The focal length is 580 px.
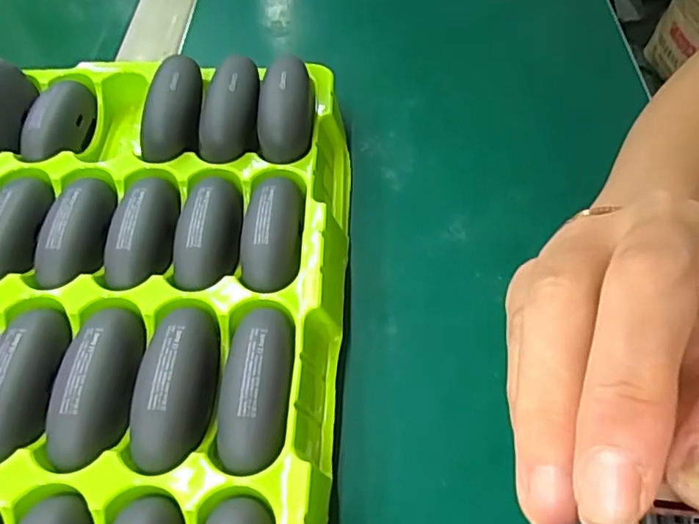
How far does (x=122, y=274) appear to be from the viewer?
10.01 inches

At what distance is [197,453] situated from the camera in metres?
0.21

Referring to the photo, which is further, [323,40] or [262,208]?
[323,40]

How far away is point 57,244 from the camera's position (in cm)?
25.6

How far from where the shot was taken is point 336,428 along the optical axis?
23.6 centimetres

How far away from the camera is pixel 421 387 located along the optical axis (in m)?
0.25

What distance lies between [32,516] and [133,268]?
0.333ft

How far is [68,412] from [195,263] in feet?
0.25

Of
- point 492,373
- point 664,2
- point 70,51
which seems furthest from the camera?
point 664,2

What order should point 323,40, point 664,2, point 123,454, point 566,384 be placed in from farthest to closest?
point 664,2 → point 323,40 → point 123,454 → point 566,384

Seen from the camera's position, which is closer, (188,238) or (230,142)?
(188,238)

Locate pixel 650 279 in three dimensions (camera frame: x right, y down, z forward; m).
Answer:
(0.061, 0.004, 0.118)

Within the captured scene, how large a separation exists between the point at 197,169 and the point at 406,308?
0.402 feet

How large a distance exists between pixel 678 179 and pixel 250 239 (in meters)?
0.19

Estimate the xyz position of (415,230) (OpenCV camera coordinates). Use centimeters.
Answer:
(3.4, -1.6, 30.2)

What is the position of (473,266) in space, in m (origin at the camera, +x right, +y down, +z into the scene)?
(0.061, 0.002, 0.287)

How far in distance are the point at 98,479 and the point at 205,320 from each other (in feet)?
0.24

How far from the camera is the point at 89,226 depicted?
268mm

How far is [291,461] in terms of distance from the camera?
0.668 feet

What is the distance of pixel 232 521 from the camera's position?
0.19 m

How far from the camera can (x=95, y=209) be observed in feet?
0.91

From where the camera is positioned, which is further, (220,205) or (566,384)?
(220,205)
